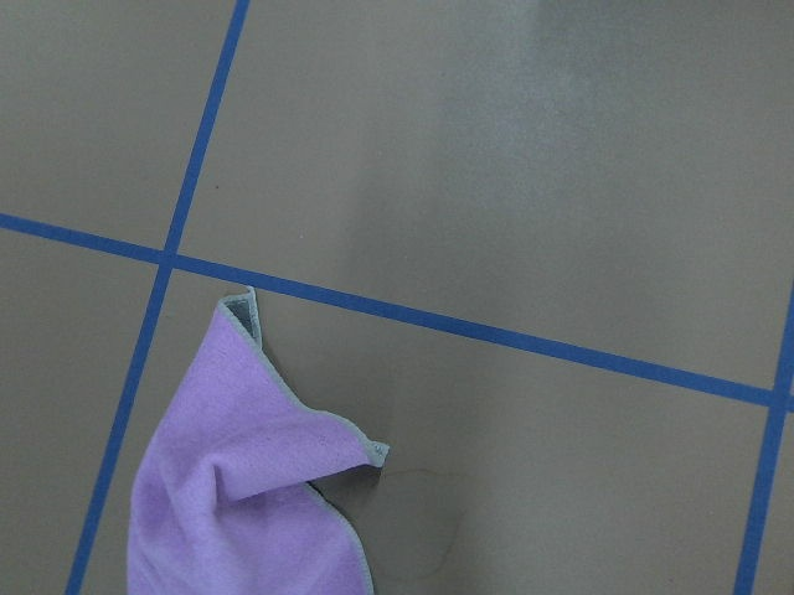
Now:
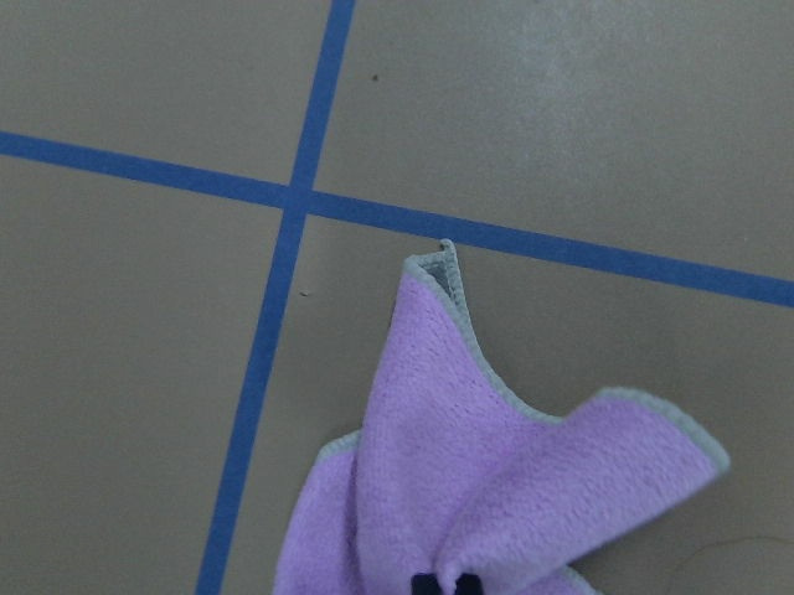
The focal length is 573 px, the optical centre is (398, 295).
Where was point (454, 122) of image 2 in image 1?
[263, 215]
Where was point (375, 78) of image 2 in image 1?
[217, 187]
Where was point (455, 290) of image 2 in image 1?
[253, 317]
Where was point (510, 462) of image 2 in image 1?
[265, 419]
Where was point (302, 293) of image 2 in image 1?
[167, 316]
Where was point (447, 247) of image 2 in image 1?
[250, 291]
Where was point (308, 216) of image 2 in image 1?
[173, 270]
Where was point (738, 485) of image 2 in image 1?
[414, 441]
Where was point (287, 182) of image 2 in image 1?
[162, 248]
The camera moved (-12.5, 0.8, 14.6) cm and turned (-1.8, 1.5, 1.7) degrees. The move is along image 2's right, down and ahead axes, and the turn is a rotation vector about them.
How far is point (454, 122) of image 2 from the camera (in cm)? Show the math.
Match in image 1: (263, 215)
Lens distortion: small
Without the rotation = (263, 215) rotated by (1.8, -1.5, -1.7) degrees = (244, 200)
Disparity in x = 244 - 454 = -210 px
Pixels from centre = 244 - 398 = -154 px
Depth = (focal length × move right - pixels from centre × move ahead) / disparity = (573 × (-12.5) - (-154) × 14.6) / (-210) = (-7162.5 - (-2248.4)) / (-210) = -4914.1 / (-210) = 23.4 cm
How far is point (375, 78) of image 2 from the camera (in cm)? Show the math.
Match in image 1: (217, 187)
Lens distortion: small
Without the rotation = (217, 187) rotated by (1.8, -1.5, -1.7) degrees = (196, 173)
Disparity in x = 196 - 375 = -179 px
Pixels from centre = 196 - 398 = -202 px
Depth = (focal length × move right - pixels from centre × move ahead) / disparity = (573 × (-12.5) - (-202) × 14.6) / (-179) = (-7162.5 - (-2949.2)) / (-179) = -4213.3 / (-179) = 23.5 cm
